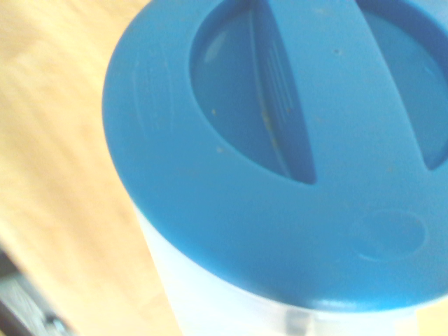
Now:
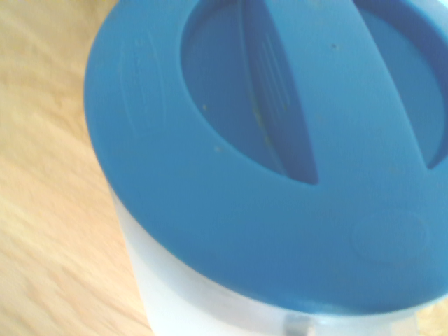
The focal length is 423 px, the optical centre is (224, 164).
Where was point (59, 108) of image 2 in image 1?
out of view
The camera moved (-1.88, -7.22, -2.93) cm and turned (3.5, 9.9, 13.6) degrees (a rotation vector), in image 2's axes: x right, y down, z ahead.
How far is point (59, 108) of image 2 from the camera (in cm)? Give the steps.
In image 1: out of view, so can't triangulate
Depth by eye ≈ 33.1 cm
